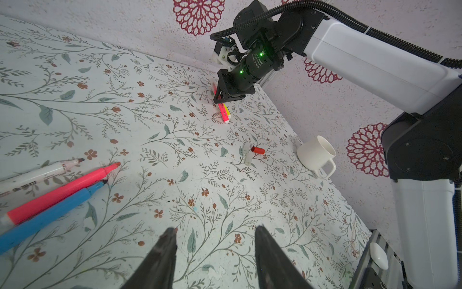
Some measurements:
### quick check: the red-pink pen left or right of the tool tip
Left.

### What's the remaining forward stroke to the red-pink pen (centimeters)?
7.0 cm.

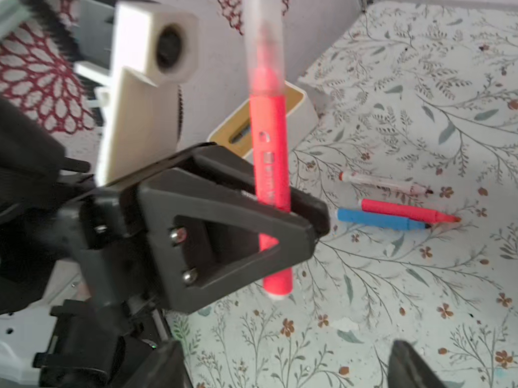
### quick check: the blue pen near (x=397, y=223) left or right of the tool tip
Right.

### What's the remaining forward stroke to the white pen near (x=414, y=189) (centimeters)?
30.5 cm.

